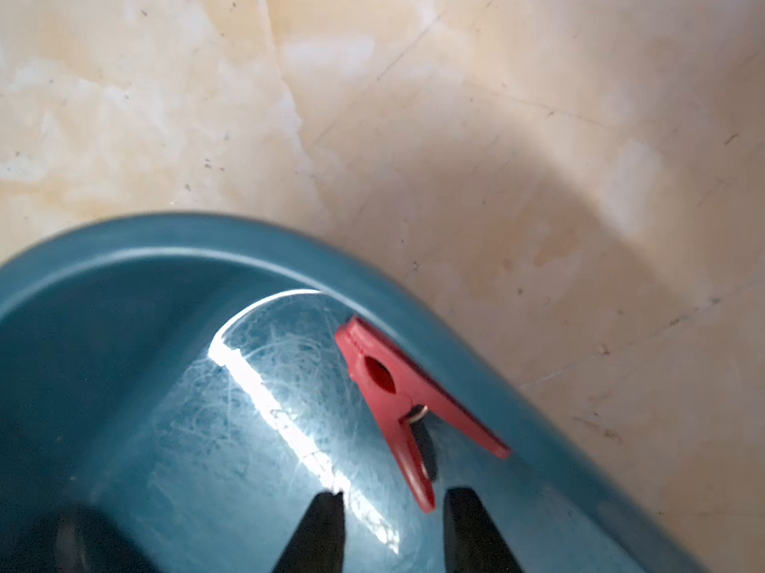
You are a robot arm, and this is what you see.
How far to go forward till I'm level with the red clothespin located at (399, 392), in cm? 2.2cm.
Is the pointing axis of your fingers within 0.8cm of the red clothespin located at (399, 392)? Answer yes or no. No.
